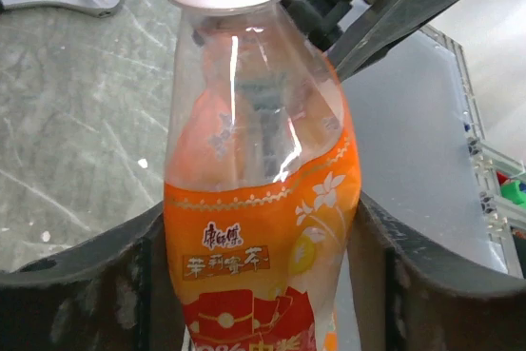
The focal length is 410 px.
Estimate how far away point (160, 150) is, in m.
0.420
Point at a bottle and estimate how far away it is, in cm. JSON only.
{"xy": [264, 173], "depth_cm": 10.0}
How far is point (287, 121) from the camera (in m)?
0.105
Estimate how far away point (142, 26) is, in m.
0.474
